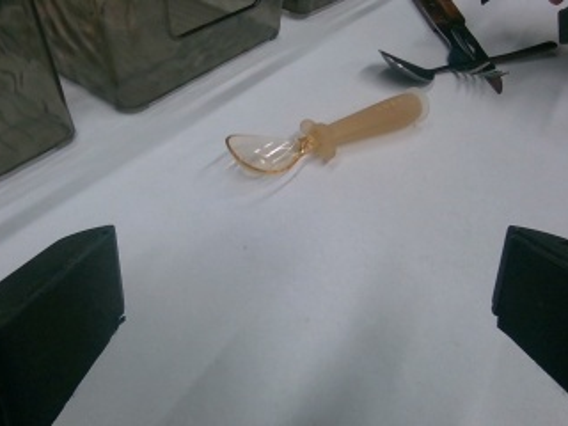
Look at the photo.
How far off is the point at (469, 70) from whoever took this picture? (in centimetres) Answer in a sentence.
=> The range from the camera to the point at (469, 70) is 29.1cm.
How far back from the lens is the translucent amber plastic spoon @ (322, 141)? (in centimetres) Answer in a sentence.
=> From the lens, the translucent amber plastic spoon @ (322, 141) is about 19.8cm away.
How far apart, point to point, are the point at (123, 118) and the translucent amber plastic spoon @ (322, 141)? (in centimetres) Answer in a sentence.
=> Between the point at (123, 118) and the translucent amber plastic spoon @ (322, 141), the distance is 10.9cm.
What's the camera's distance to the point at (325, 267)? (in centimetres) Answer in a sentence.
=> The range from the camera to the point at (325, 267) is 16.0cm.
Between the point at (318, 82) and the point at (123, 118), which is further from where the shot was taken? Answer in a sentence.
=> Of the point at (123, 118) and the point at (318, 82), the one with the larger depth is the point at (318, 82).
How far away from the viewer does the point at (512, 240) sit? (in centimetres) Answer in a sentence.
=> In this image, the depth of the point at (512, 240) is roughly 7.9cm.
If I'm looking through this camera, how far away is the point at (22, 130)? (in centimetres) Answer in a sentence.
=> In camera coordinates, the point at (22, 130) has a depth of 16.7cm.
